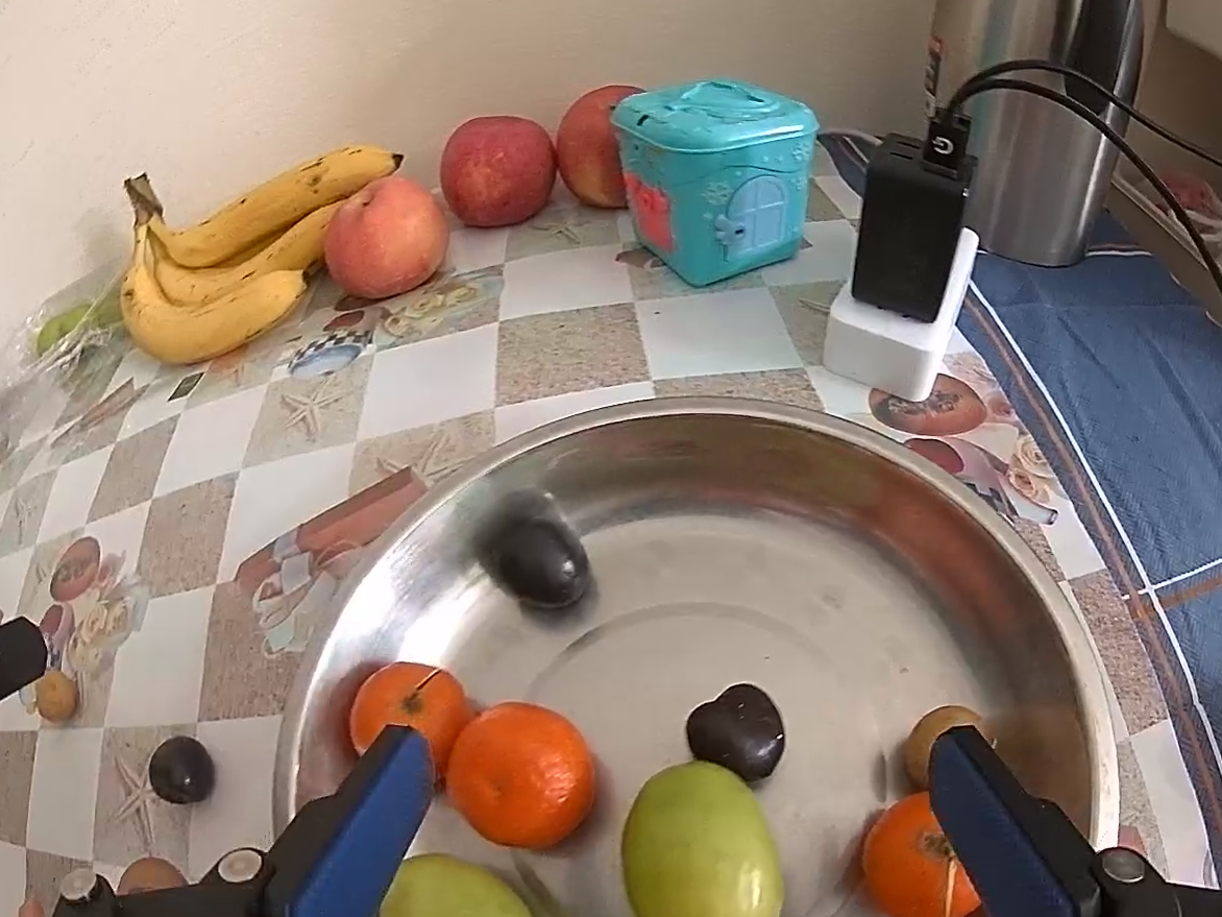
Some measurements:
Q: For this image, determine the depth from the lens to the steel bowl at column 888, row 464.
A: 19.3cm.
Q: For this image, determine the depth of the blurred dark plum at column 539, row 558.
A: 19.7cm.
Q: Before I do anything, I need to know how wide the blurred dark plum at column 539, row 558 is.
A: 3.4cm.
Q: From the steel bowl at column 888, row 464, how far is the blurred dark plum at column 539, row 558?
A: 11.4cm.
